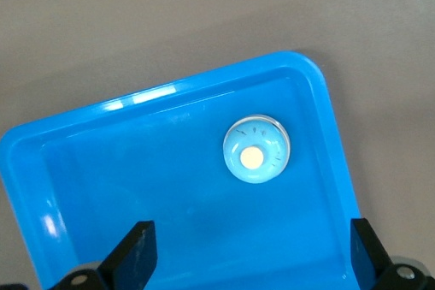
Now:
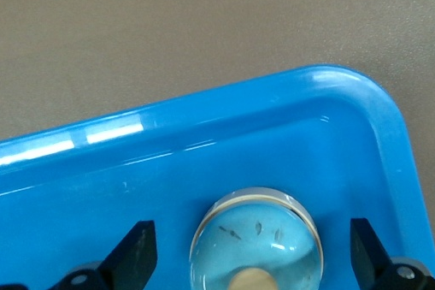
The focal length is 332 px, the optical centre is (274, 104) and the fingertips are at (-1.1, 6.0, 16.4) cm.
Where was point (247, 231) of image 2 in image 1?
[249, 131]
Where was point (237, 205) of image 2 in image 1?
[245, 121]
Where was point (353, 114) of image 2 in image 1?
[301, 77]
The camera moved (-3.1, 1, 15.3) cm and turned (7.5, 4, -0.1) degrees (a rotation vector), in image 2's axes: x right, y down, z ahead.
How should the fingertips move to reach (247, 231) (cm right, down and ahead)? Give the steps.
In image 1: (249, 131)
Lens distortion: small
Corrected for the turn = (249, 131) rotated by (-7.5, -4, 0.1) degrees = (225, 176)
Shift in y = 176 - 231 = -55 px
Pixels from centre = 176 - 104 = 72 px
Depth = (focal length * move down - pixels from centre * move ahead) / shift = (332 * 1 - 72 * 15.3) / (-55) = (332 - 1101.6) / (-55) = -769.6 / (-55) = 14.0 cm
Right of the camera = (x - centre x) * depth / focal length = (247 - 274) * 14.0 / 332 = -1.1 cm
Down from the camera = (y - centre y) * depth / focal length = (231 - 104) * 14.0 / 332 = 5.4 cm
From the fingertips = (right, down, depth) - fingertips = (-1.1, 5.4, 14.0) - (-1.1, 6.0, 16.4) = (0.0, -0.6, -2.4) cm
Between the fingers? yes
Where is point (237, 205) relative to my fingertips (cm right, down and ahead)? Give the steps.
In image 1: (245, 121)
Lens distortion: small
Corrected for the turn = (245, 121) rotated by (-7.5, -4, 0.1) degrees = (221, 165)
Shift in y = 165 - 205 = -40 px
Pixels from centre = 165 - 104 = 61 px
Depth = (focal length * move down - pixels from centre * move ahead) / shift = (332 * 1 - 61 * 15.3) / (-40) = (332 - 933.3) / (-40) = -601.3 / (-40) = 15.0 cm
Right of the camera = (x - centre x) * depth / focal length = (237 - 274) * 15.0 / 332 = -1.7 cm
Down from the camera = (y - centre y) * depth / focal length = (205 - 104) * 15.0 / 332 = 4.6 cm
From the fingertips = (right, down, depth) - fingertips = (-1.7, 4.6, 15.0) - (-1.1, 6.0, 16.4) = (-0.6, -1.4, -1.4) cm
Between the fingers? maybe
